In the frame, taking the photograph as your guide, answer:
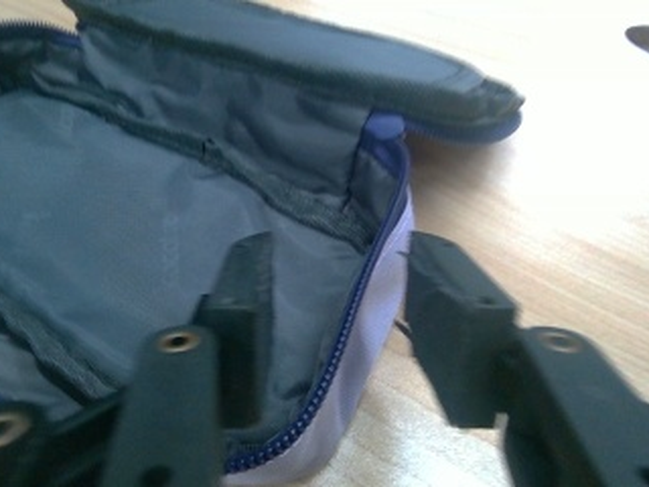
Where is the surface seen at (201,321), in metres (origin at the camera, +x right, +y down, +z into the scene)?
(-0.020, 0.013, 0.071)

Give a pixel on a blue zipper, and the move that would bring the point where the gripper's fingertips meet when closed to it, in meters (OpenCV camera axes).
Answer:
(345,331), offset (0.001, 0.009, -0.027)

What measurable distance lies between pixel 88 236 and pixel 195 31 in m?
0.099

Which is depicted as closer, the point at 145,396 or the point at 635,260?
the point at 145,396

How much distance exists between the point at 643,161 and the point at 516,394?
192 millimetres

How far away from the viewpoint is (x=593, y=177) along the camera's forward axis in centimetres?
19.9

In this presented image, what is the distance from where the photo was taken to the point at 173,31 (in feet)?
0.606

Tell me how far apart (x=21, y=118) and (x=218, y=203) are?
103 millimetres

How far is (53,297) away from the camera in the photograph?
131mm

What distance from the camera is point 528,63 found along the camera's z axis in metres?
0.260

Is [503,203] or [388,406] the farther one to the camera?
[503,203]

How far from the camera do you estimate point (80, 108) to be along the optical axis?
0.194 meters

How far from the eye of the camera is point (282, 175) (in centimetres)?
17.3

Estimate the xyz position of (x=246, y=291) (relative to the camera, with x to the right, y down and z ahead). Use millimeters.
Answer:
(-14, 8, 75)

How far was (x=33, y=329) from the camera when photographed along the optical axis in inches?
4.87

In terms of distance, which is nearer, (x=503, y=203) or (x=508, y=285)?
(x=508, y=285)

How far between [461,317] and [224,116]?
14.5cm

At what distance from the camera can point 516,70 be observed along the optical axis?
0.837 ft
